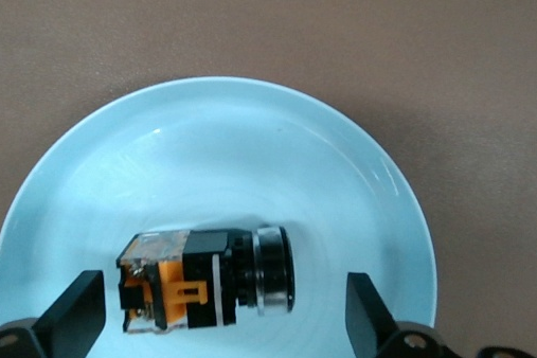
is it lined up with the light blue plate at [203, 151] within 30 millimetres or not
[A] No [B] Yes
[A]
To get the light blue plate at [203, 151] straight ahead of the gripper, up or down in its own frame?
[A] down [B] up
[B]
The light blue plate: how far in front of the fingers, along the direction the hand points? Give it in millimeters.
19 millimetres.
